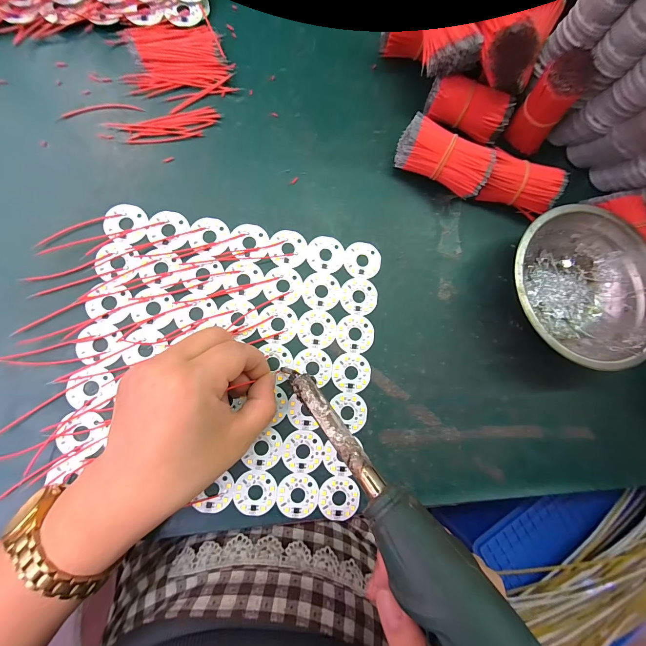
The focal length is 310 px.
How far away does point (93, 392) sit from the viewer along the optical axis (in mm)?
216

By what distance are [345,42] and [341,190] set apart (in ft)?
0.464

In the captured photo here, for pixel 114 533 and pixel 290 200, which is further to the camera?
pixel 290 200

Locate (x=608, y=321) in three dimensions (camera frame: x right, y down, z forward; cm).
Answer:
(24.3, -0.1, 26.0)

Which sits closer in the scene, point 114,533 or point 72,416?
point 114,533

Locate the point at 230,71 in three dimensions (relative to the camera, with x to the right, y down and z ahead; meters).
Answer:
(-0.077, -0.210, 0.254)

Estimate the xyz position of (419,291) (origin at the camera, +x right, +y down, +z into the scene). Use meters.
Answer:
(0.081, -0.026, 0.255)

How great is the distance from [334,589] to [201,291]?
0.269 meters

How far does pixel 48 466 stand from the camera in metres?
0.204

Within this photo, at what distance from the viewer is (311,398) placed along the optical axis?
0.644 feet

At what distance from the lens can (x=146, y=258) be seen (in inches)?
9.11

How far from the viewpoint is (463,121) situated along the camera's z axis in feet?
0.862

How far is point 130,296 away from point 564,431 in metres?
0.370

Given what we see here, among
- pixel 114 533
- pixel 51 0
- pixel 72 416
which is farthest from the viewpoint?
pixel 51 0

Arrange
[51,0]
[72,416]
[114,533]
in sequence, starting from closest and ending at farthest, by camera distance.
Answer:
[114,533], [72,416], [51,0]

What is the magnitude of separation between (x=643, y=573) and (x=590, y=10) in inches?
42.91

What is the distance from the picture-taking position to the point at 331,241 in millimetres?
252

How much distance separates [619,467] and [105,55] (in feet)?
1.785

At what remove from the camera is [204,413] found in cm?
16.2

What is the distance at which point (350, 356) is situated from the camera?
242mm

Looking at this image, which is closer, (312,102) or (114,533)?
(114,533)

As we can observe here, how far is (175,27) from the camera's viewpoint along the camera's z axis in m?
0.250

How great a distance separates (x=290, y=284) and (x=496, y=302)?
0.587ft
